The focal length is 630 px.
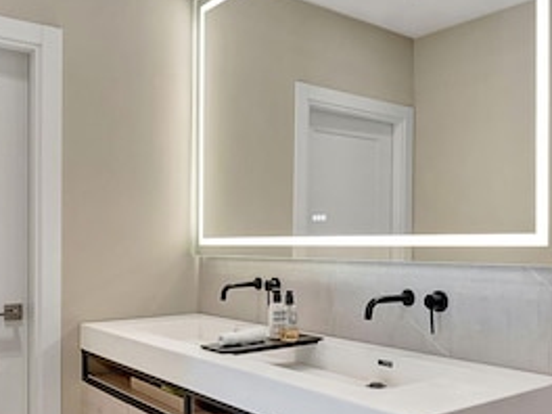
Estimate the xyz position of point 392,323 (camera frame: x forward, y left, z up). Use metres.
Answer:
(2.01, -0.38, -0.38)

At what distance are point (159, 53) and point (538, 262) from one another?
6.83 feet

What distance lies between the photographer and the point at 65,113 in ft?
9.10

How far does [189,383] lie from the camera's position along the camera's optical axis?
6.21 ft

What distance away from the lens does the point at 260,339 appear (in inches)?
84.5

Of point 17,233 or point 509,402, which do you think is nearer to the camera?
point 509,402

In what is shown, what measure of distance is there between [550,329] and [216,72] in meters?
1.97

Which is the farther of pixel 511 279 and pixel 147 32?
pixel 147 32

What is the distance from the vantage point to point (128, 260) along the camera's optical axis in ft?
9.47

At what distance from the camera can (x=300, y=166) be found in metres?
2.50

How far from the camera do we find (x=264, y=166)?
2698 mm

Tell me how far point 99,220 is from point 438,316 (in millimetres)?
1609

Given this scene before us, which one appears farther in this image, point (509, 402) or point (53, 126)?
point (53, 126)

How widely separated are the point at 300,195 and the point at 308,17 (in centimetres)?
68

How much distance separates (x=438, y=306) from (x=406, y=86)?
2.36 feet

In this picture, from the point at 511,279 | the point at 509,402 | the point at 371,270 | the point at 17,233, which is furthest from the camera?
the point at 17,233

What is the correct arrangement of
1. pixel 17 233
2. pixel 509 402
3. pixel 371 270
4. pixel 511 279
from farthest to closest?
pixel 17 233 > pixel 371 270 > pixel 511 279 > pixel 509 402

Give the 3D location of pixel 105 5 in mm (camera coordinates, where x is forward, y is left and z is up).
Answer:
(2922, 739, 865)

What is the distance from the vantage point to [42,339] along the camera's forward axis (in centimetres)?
262

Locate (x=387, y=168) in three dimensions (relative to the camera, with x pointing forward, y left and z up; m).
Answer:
(2.13, -0.38, 0.12)

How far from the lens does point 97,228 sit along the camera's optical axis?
281 centimetres

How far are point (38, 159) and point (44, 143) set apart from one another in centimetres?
7

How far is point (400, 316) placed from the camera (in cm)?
198
